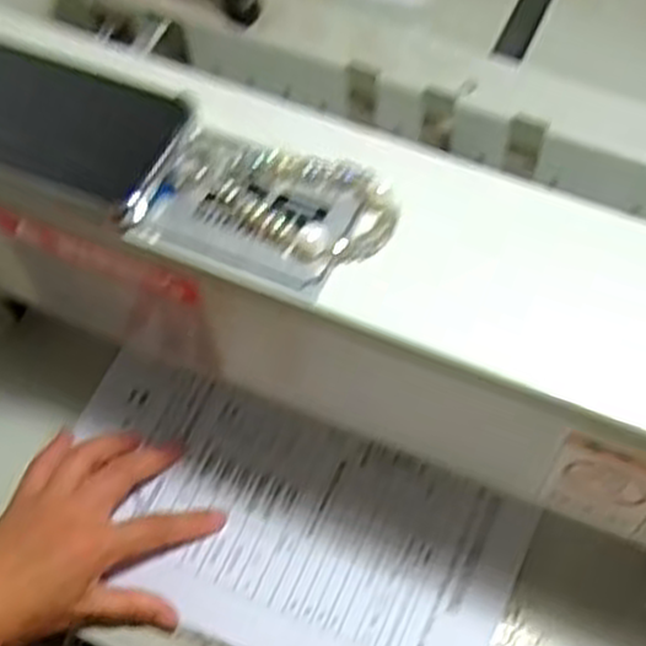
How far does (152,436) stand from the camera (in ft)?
1.92

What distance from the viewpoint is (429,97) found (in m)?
0.66

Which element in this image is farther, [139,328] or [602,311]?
[139,328]

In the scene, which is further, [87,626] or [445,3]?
[445,3]

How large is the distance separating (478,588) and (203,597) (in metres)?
0.17

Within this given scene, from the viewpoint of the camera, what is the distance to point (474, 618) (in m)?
0.52

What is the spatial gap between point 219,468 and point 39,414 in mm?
151

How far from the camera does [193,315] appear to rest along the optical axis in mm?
640

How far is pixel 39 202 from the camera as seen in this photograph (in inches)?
18.99

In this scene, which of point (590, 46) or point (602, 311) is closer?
point (602, 311)

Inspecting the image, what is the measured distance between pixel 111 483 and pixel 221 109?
22.4 cm

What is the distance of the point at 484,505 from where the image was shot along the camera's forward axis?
0.55m

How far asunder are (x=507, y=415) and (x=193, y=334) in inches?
8.66

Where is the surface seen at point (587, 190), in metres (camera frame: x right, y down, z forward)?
(0.186, -0.089, 0.658)

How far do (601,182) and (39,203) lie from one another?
15.00 inches

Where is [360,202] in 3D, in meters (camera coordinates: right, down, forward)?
(0.018, -0.054, 0.439)

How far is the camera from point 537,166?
2.161 ft

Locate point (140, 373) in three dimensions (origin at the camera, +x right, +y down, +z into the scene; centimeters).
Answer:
(-12.3, 3.6, 61.5)

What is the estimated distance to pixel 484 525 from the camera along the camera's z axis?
54.7cm

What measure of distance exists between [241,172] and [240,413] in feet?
0.65

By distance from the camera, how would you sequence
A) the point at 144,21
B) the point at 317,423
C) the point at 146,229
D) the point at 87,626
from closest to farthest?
1. the point at 146,229
2. the point at 87,626
3. the point at 317,423
4. the point at 144,21

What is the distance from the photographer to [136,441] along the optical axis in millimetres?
574

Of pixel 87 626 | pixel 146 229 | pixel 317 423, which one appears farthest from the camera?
pixel 317 423
